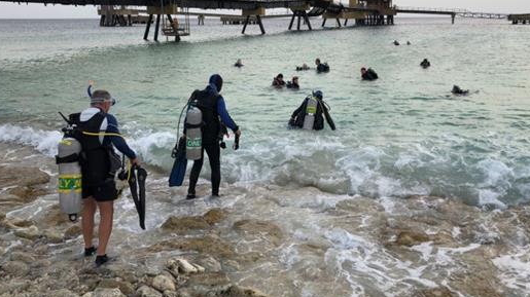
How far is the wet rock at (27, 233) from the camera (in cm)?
668.8
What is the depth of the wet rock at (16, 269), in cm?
554.7
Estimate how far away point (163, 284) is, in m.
5.156
